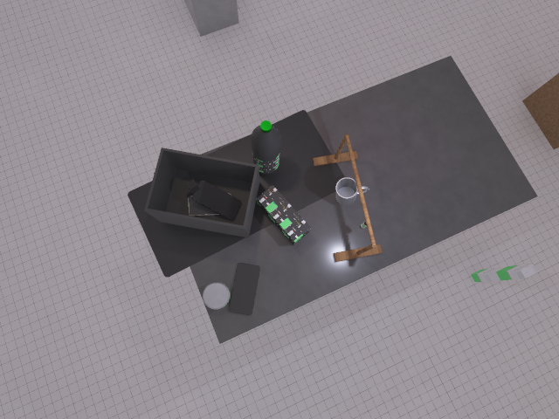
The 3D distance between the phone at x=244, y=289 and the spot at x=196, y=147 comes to 1309 mm.
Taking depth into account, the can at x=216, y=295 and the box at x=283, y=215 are 330 mm apart.
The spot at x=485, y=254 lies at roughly 2151 mm from the camera.
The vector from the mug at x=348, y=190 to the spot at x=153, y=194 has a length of 605 mm.
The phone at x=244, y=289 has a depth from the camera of 1178 mm.
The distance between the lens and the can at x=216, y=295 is 1145 mm.
